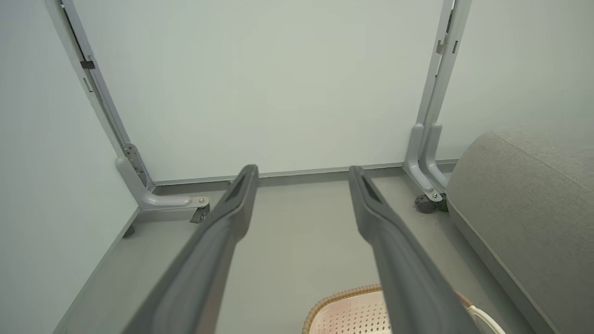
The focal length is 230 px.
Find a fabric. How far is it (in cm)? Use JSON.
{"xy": [520, 183], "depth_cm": 43.3}
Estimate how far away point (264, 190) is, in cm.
87.4
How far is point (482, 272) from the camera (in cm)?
57.1
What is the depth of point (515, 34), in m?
0.654
